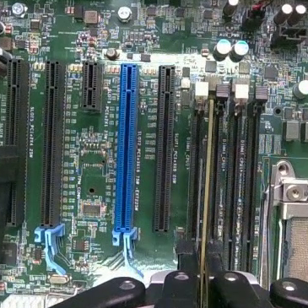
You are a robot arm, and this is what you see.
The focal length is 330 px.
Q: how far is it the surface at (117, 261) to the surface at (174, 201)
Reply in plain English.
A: The distance separating the surface at (117, 261) and the surface at (174, 201) is roughly 47mm.
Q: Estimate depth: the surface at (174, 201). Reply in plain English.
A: The distance between the camera and the surface at (174, 201) comes out to 187mm.
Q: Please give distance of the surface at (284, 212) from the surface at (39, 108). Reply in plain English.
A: The surface at (284, 212) and the surface at (39, 108) sit about 148mm from each other.
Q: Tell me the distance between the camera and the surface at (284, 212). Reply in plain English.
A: The camera sees the surface at (284, 212) at a depth of 178mm.
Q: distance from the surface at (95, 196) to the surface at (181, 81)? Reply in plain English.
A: Measured in 3D, the distance from the surface at (95, 196) to the surface at (181, 81) is 81mm.
